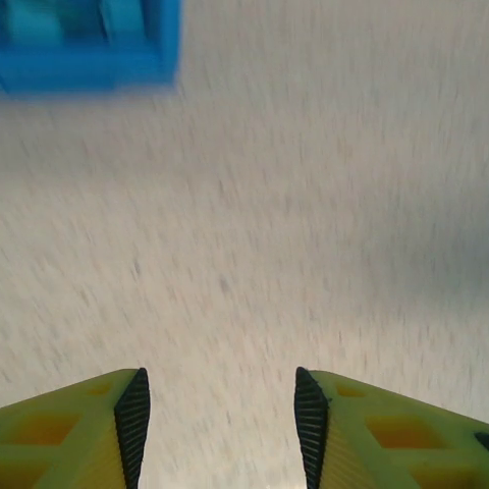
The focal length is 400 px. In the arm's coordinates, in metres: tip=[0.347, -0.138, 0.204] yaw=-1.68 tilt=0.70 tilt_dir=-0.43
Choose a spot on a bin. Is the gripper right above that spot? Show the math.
Bin: pixel (35, 64)
Going straight down, the gripper lands at: (152, 342)
Offset right in the picture ~ -0.079 m
Offset up in the picture ~ 0.162 m
Picture right, in the arm's axes = (cos(yaw), sin(yaw)) = (cos(-1.68), sin(-1.68)) = (-0.109, -0.994)
Picture up, in the arm's axes = (-sin(yaw), cos(yaw)) = (0.994, -0.109)
Move = offset right * picture right + offset up * picture up = -0.079 * (-0.109, -0.994) + 0.162 * (0.994, -0.109) = (0.170, 0.061) m
Target = tip + move = (0.347, -0.138) + (0.170, 0.061) = (0.517, -0.077) m
Length of the move = sqrt(0.170**2 + 0.061**2) = 0.181 m
Lined up (within 0.02 m)? 0.181 >= 0.02, so no
